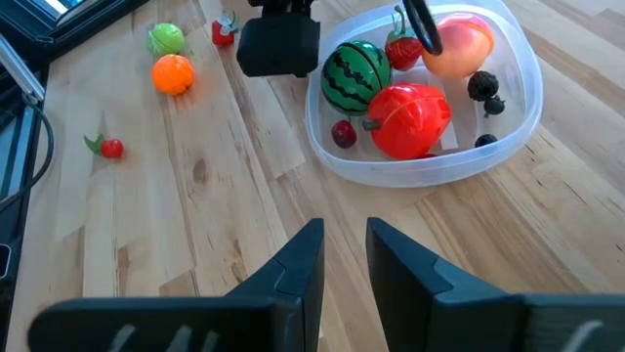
Query: Scanning the photo bottom row first and moving up, which gets encountered earlier, the dark-striped green watermelon seen at [356, 73] or the red fruit seen at [344, 132]?
Result: The red fruit.
Query: A robot ignoring depth compares the image sizes of the green ball seen at [166, 37] and the red fruit seen at [344, 132]. Would it underestimate or overestimate the true size of the green ball seen at [166, 37] relative to the red fruit seen at [344, 132]?
Result: Underestimate.
Query: Which way could the dark-striped green watermelon seen at [356, 73] slide in the image and risk hitting the green ball seen at [166, 37], right or left?
Result: Left.
Query: If the red fruit seen at [344, 132] were knocked directly away from the green ball seen at [166, 37], would it slide toward the left or right edge of the picture?
Result: Right.
Query: Would the claim 'the orange ball seen at [172, 69] sits to the left of the red fruit seen at [344, 132] from the camera's view' be accurate?
Result: Yes.
Query: Suppose the gripper picks items starting from the bottom of the frame and working up. Which of the green ball seen at [166, 37] or the red fruit seen at [344, 132] does it pick second?
Result: The green ball.
